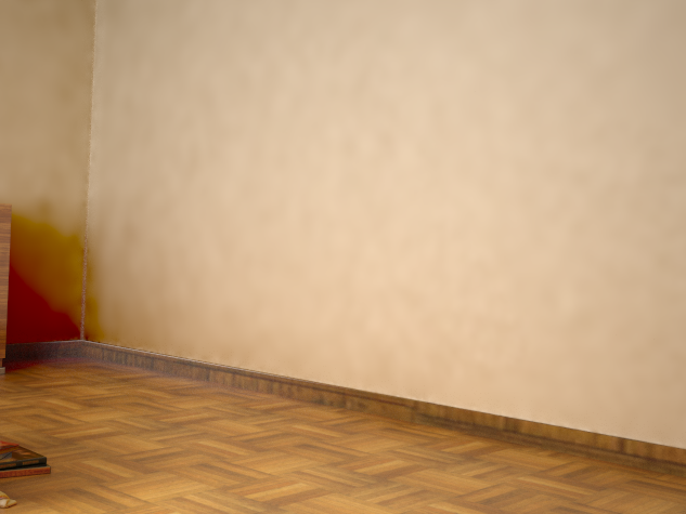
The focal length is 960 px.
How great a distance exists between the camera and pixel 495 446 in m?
3.82

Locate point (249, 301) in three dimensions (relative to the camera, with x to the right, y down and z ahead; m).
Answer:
(-0.48, 0.23, 4.88)

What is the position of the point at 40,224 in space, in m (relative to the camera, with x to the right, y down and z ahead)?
(-1.79, -0.19, 5.54)

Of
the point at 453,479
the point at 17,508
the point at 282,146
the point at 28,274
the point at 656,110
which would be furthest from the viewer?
the point at 28,274

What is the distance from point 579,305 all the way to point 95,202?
316 centimetres

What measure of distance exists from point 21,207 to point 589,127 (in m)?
3.29

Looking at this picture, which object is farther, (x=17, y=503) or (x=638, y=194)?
(x=638, y=194)

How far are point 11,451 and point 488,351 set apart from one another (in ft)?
6.35

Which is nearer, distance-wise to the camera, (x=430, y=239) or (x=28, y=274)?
(x=430, y=239)

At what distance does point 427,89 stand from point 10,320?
2820mm

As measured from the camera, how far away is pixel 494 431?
3.97 meters

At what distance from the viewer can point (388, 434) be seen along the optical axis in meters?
3.94

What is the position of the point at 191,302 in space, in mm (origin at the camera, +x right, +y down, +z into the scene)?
(-824, 247, 5163)

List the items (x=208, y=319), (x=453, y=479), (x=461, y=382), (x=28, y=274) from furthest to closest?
(x=28, y=274), (x=208, y=319), (x=461, y=382), (x=453, y=479)

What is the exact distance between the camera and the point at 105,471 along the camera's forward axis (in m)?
3.09

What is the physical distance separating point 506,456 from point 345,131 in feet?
5.49

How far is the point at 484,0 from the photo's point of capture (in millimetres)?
4013

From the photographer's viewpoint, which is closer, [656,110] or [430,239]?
[656,110]

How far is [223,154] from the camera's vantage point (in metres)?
5.01

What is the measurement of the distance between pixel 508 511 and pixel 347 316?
1.69m

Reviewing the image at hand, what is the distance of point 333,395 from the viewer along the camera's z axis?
4.51 m

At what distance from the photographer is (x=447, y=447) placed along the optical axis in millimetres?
3753

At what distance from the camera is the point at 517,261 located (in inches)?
154
